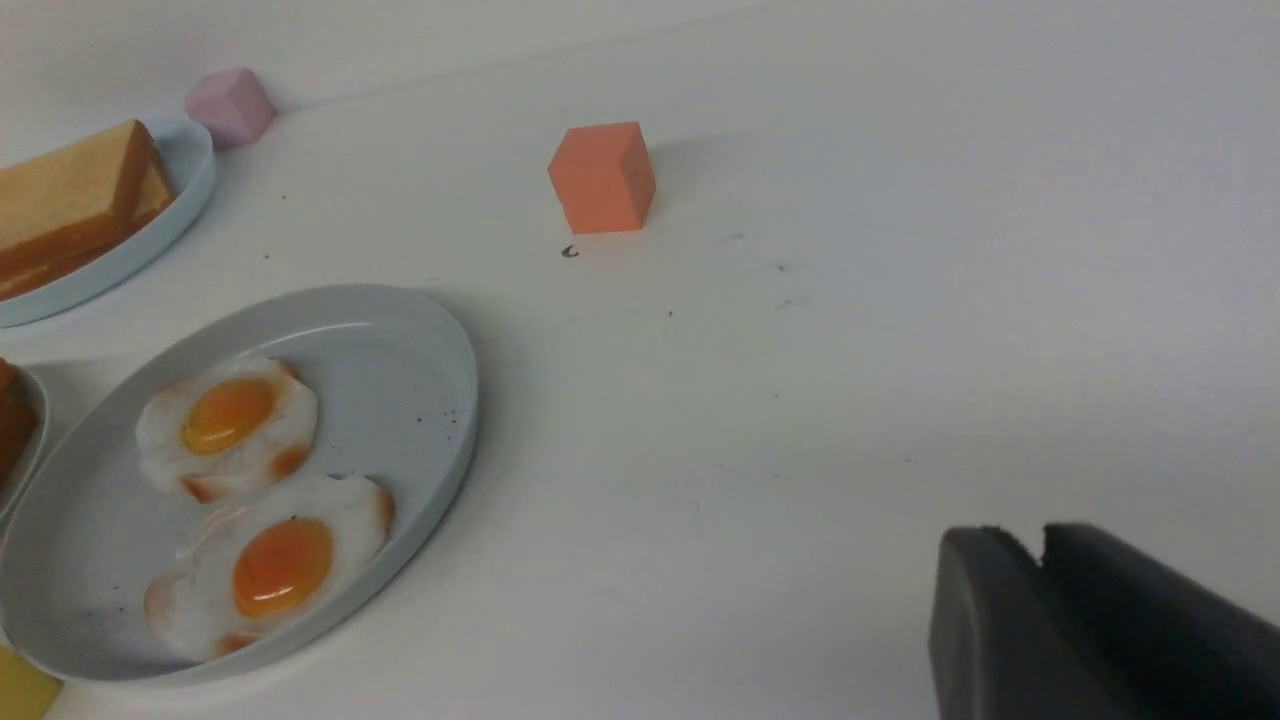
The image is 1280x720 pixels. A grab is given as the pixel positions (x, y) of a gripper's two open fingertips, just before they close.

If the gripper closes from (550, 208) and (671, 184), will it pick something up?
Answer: Yes

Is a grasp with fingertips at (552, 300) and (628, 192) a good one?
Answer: No

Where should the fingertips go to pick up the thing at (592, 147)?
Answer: [[546, 249], [670, 145]]

